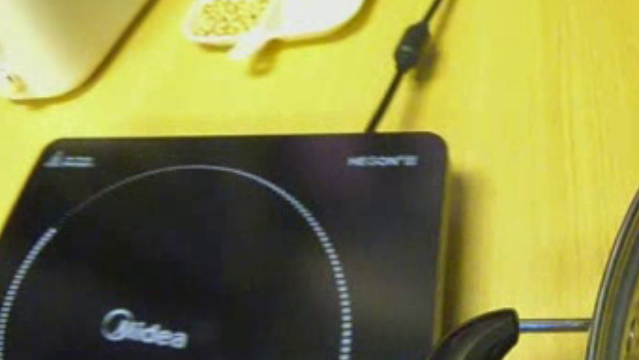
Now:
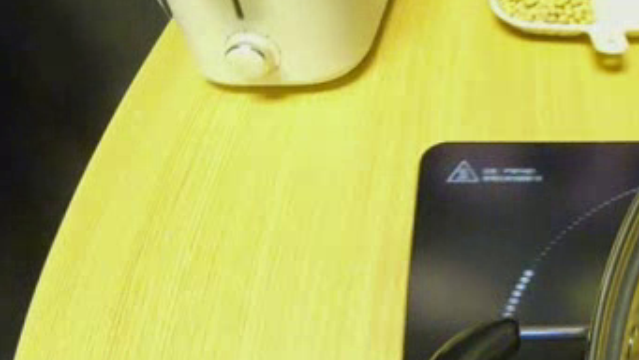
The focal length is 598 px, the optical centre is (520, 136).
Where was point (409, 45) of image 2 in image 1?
[129, 60]
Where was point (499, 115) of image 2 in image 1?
[157, 116]
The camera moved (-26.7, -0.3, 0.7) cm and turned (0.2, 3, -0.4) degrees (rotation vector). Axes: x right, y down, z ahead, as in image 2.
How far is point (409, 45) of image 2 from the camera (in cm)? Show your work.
Same point in image 1: (129, 60)
Lens distortion: too large to triangulate
Estimated depth ≈ 39.4 cm
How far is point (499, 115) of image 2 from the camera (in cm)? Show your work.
Same point in image 1: (157, 116)
Lens distortion: too large to triangulate
Estimated depth ≈ 35.3 cm
